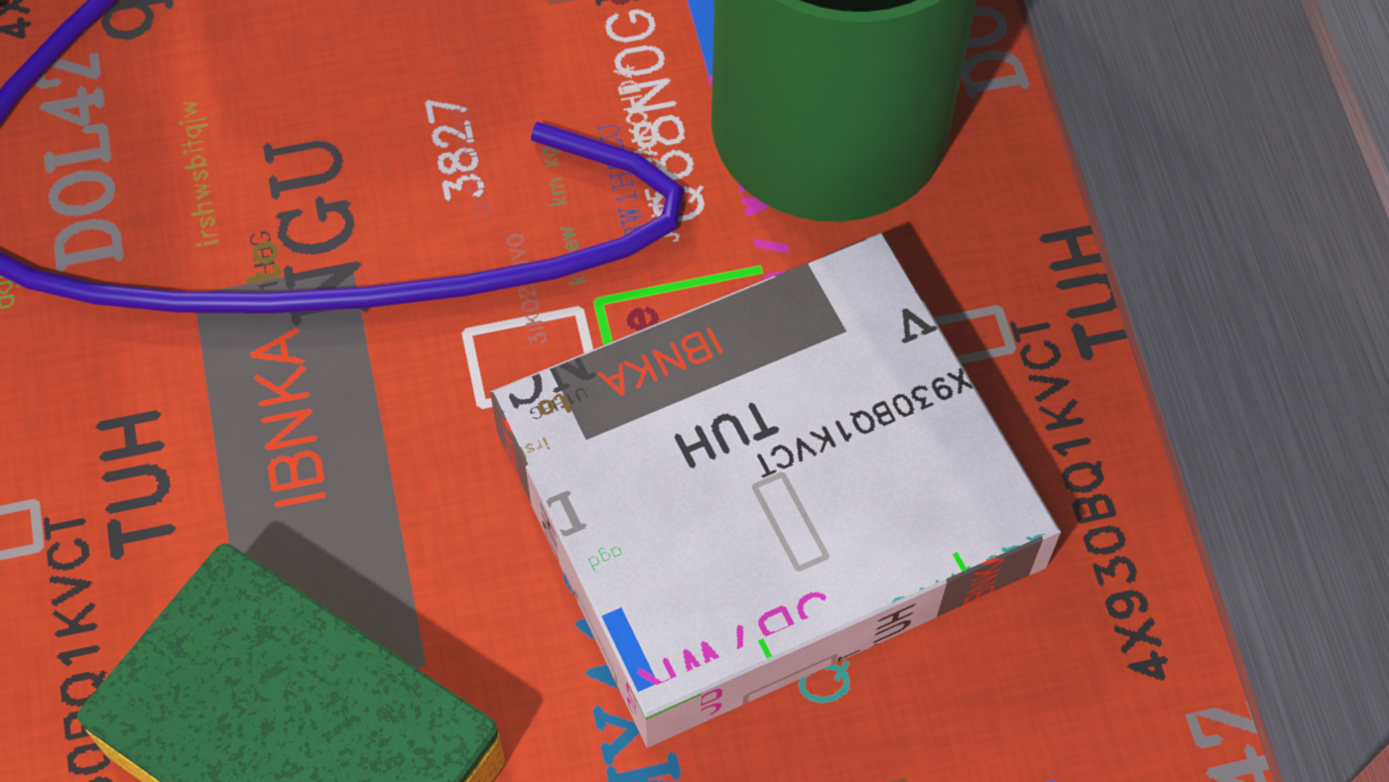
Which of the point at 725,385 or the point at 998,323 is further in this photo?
the point at 998,323

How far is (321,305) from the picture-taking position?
58.2 centimetres

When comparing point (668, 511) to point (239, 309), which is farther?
point (239, 309)

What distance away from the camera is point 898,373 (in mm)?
550

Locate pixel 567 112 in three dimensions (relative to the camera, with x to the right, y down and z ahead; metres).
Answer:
(-0.037, -0.081, 0.617)

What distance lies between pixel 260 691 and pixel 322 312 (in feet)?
0.41

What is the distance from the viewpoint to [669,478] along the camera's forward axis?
53.6 centimetres

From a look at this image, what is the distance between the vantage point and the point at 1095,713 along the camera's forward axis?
1.755ft

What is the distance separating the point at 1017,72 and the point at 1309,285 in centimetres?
10.7

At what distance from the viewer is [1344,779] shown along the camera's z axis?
52.1 cm

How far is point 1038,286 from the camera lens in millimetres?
591

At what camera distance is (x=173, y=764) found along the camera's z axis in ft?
1.63

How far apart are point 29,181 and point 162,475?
0.343 ft

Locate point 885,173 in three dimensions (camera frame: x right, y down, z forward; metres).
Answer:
(0.053, -0.060, 0.583)

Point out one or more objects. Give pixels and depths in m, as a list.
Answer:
- box [770,485]: 0.535 m

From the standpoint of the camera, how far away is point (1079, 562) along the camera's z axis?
1.816 ft

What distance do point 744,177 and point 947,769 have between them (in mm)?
178

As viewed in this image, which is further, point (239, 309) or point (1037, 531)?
point (239, 309)
